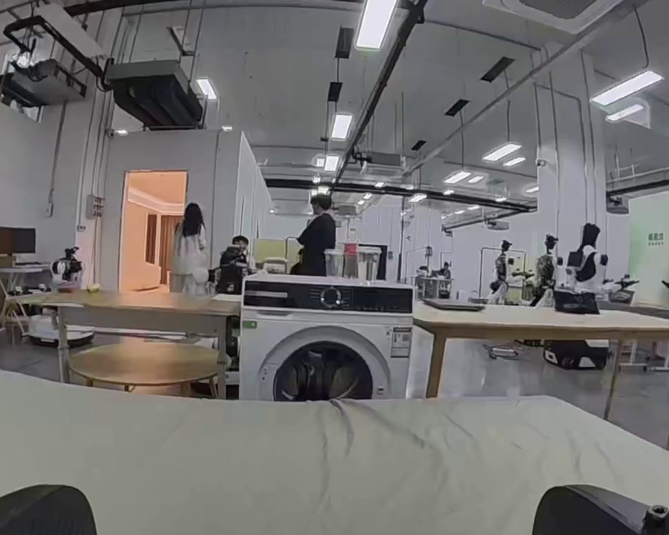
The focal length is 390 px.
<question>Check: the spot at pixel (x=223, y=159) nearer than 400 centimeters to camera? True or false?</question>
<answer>false</answer>
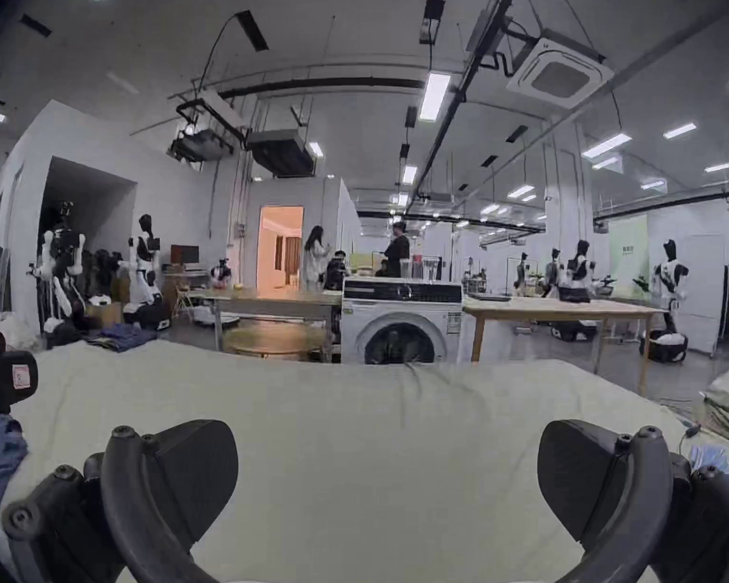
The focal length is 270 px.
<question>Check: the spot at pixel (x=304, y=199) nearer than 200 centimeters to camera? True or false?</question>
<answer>false</answer>
